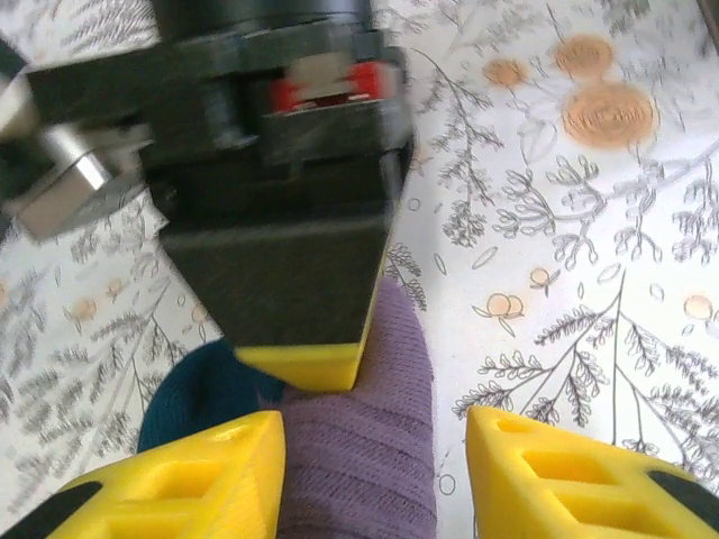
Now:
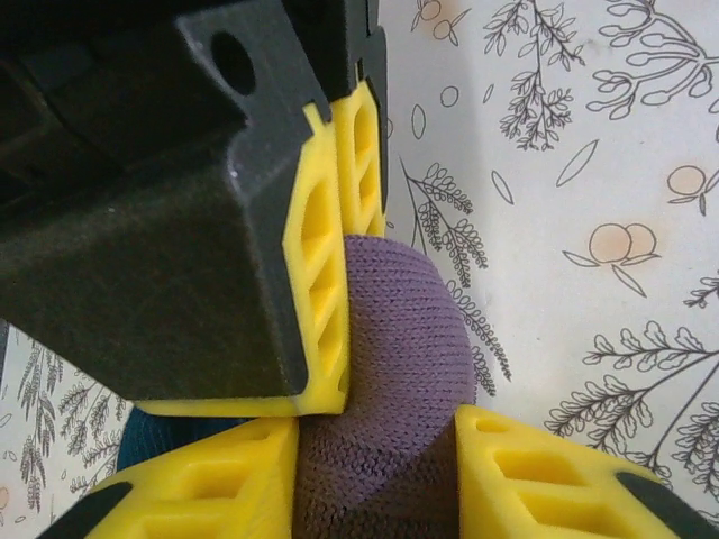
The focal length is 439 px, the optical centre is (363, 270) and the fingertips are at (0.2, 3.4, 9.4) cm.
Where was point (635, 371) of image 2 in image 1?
[506, 378]
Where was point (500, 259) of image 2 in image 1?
[435, 306]
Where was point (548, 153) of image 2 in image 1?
[469, 249]
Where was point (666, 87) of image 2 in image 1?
[533, 225]
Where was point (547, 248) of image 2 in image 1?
[463, 303]
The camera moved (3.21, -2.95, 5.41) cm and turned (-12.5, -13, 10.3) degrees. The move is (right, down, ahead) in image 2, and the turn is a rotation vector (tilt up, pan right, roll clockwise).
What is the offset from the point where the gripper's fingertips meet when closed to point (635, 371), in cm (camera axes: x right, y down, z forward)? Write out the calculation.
Match in image 1: (506, 378)
Lens distortion: small
With the camera's turn undone = (506, 378) rotated by (12.5, 13, -10.3) degrees = (632, 248)
Shift in y = 248 - 371 = -123 px
Pixels from centre = 248 - 270 = -22 px
Depth = (focal length · move down - pixels from centre · move ahead) / shift = (439 · (-2.95) - (-22) · 5.41) / (-123) = (-1295.05 - (-119.02)) / (-123) = -1176.03 / (-123) = 9.6 cm
Right of the camera = (x - centre x) · depth / focal length = (635 - 363) · 9.6 / 439 = 5.9 cm
Down from the camera = (y - centre y) · depth / focal length = (371 - 270) · 9.6 / 439 = 2.2 cm
From the fingertips = (right, down, depth) - fingertips = (5.9, 2.2, 9.6) - (0.2, 3.4, 9.4) = (5.7, -1.2, 0.2) cm
If I closed now, would that point be between the fingertips? no
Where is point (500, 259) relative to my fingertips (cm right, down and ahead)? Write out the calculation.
Match in image 1: (435, 306)
Lens distortion: small
With the camera's turn undone = (435, 306) rotated by (12.5, 13, -10.3) degrees = (541, 185)
Shift in y = 185 - 259 = -74 px
Pixels from centre = 185 - 270 = -85 px
Depth = (focal length · move down - pixels from centre · move ahead) / shift = (439 · (-2.95) - (-85) · 5.41) / (-74) = (-1295.05 - (-459.85)) / (-74) = -835.2 / (-74) = 11.3 cm
Right of the camera = (x - centre x) · depth / focal length = (500 - 363) · 11.3 / 439 = 3.5 cm
Down from the camera = (y - centre y) · depth / focal length = (259 - 270) · 11.3 / 439 = -0.3 cm
From the fingertips = (right, down, depth) - fingertips = (3.5, -0.3, 11.3) - (0.2, 3.4, 9.4) = (3.3, -3.7, 1.9) cm
If I closed now, would that point be between the fingertips? no
